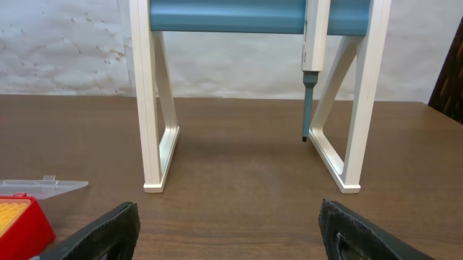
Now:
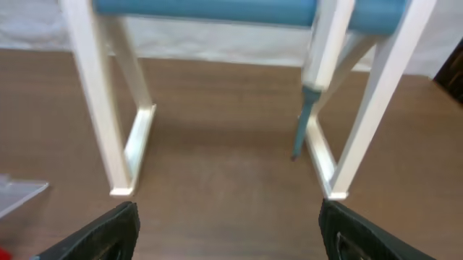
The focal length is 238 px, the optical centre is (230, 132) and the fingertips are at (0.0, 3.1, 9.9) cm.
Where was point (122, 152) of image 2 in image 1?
[158, 149]
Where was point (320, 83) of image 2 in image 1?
[317, 66]
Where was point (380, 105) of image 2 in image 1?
[368, 97]
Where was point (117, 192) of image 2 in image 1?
[150, 186]
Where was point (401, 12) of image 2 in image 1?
[368, 18]
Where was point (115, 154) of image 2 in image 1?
[153, 148]
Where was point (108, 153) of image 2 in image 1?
[147, 147]
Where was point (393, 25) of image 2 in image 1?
[364, 28]
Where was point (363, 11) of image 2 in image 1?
[338, 19]
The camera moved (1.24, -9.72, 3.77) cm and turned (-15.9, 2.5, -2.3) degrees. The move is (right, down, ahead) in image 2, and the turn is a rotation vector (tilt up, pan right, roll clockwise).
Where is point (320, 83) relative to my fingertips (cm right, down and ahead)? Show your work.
Match in image 1: (317, 66)
Lens distortion: small
Without the rotation = (317, 66) rotated by (15.9, -2.5, 2.3) degrees = (320, -7)
Disparity in y = -7 - 83 = -90 px
Pixels from centre = -7 - 132 = -139 px
Depth = (focal length · move down - pixels from centre · move ahead) / disparity = (238 · (-9.72) - (-139) · 3.77) / (-90) = (-2313.36 - (-524.03)) / (-90) = -1789.33 / (-90) = 19.9 cm
Right of the camera = (x - centre x) · depth / focal length = (320 - 230) · 19.9 / 238 = 7.5 cm
Down from the camera = (y - centre y) · depth / focal length = (83 - 132) · 19.9 / 238 = -4.1 cm
Offset = (right, down, depth) - fingertips = (7.5, -4.1, 19.9) - (0.0, 3.1, 9.9) = (7.5, -7.2, 10.0) cm
Is that point where the fingertips would close? no
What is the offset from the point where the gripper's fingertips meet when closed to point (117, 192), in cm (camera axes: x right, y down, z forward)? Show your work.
Match in image 1: (150, 186)
Lens distortion: small
Without the rotation = (150, 186) rotated by (15.9, -2.5, 2.3) degrees = (139, 116)
Disparity in y = 116 - 192 = -76 px
Pixels from centre = 116 - 132 = -16 px
Depth = (focal length · move down - pixels from centre · move ahead) / disparity = (238 · (-9.72) - (-16) · 3.77) / (-76) = (-2313.36 - (-60.32)) / (-76) = -2253.04 / (-76) = 29.6 cm
Right of the camera = (x - centre x) · depth / focal length = (117 - 230) · 29.6 / 238 = -14.1 cm
Down from the camera = (y - centre y) · depth / focal length = (192 - 132) · 29.6 / 238 = 7.5 cm
Offset = (right, down, depth) - fingertips = (-14.1, 7.5, 29.6) - (0.0, 3.1, 9.9) = (-14.1, 4.4, 19.7) cm
Is that point where the fingertips would close? no
